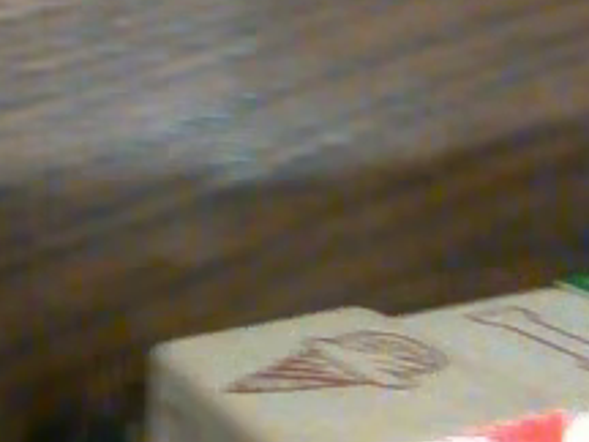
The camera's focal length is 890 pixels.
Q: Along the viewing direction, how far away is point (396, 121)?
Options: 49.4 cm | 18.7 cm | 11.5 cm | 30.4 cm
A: 11.5 cm
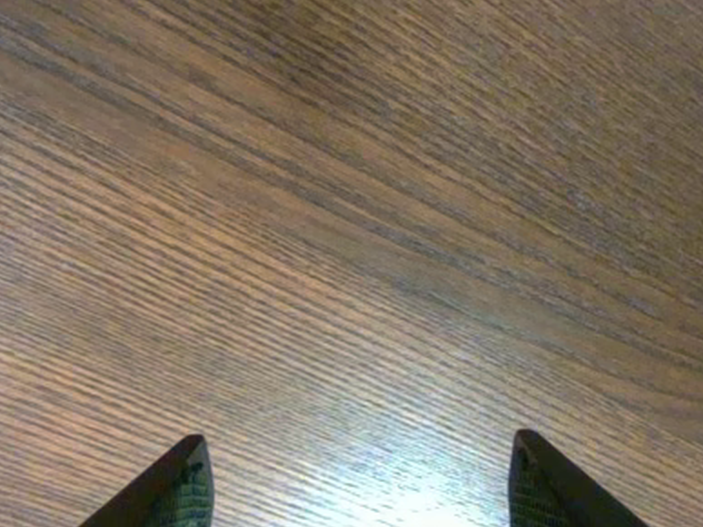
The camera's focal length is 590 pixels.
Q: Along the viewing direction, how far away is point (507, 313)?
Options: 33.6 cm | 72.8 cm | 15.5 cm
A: 15.5 cm
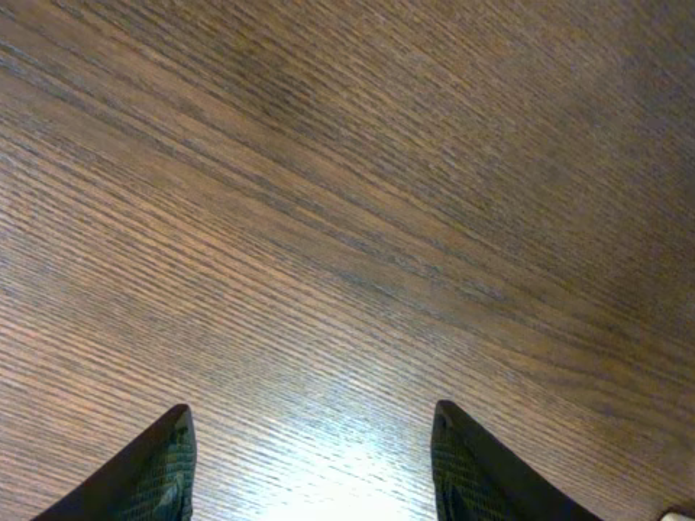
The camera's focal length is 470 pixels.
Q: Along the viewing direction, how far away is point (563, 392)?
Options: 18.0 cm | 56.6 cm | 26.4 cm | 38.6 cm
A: 18.0 cm
